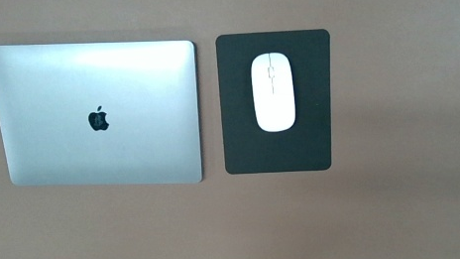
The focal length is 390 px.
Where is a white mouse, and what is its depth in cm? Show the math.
Position in the image: (273, 84)
Endpoints: (269, 53), (277, 131)
Span in pixels = √((277 - 269)² + (131 - 53)²) = 78 px
True span ≈ 11.1 cm
Depth = focal length · true span / span in pixels = 390 · 11.1 / 78 = 55.5 cm
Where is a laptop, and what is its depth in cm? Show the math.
Position in the image: (94, 112)
Endpoints: (92, 44), (96, 184)
Span in pixels = √((96 - 92)² + (184 - 44)²) = 140 px
True span ≈ 21.0 cm
Depth = focal length · true span / span in pixels = 390 · 21.0 / 140 = 58.5 cm
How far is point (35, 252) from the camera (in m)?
0.634
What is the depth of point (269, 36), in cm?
54.9
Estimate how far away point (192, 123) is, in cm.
57.3
